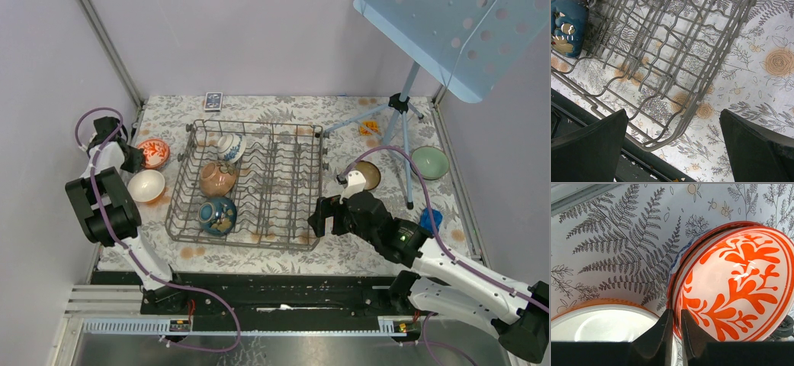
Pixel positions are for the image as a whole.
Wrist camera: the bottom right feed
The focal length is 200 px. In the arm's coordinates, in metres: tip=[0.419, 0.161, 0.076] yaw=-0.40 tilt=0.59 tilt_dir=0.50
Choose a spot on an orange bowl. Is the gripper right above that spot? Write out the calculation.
Orange bowl: pixel (743, 283)
Where the gripper would land: (677, 310)
Error right in the image ≈ 0.074 m
Error up in the image ≈ 0.002 m
Image right, in the arm's axes = (cos(yaw), sin(yaw)) = (cos(-0.40), sin(-0.40)) = (0.921, -0.389)
Image up, in the arm's axes = (-sin(yaw), cos(yaw)) = (0.389, 0.921)
Move = error right · image right + error up · image up = 0.074 · (0.921, -0.389) + 0.002 · (0.389, 0.921) = (0.069, -0.027) m
Target = tip + move = (0.419, 0.161) + (0.069, -0.027) = (0.488, 0.134) m
Length of the move = √(0.069² + (-0.027)²) = 0.074 m
Lined up (within 0.02 m)? 0.074 ≥ 0.02, so no
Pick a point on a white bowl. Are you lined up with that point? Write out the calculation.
White bowl: pixel (598, 323)
Where the gripper would land: (677, 310)
Error right in the image ≈ -0.058 m
Error up in the image ≈ -0.029 m
Image right, in the arm's axes = (cos(yaw), sin(yaw)) = (cos(-0.40), sin(-0.40)) = (0.921, -0.389)
Image up, in the arm's axes = (-sin(yaw), cos(yaw)) = (0.389, 0.921)
Move = error right · image right + error up · image up = -0.058 · (0.921, -0.389) + (-0.029) · (0.389, 0.921) = (-0.065, -0.004) m
Target = tip + move = (0.419, 0.161) + (-0.065, -0.004) = (0.354, 0.157) m
Length of the move = √((-0.065)² + (-0.004)²) = 0.065 m
Lined up (within 0.02 m)? 0.065 ≥ 0.02, so no
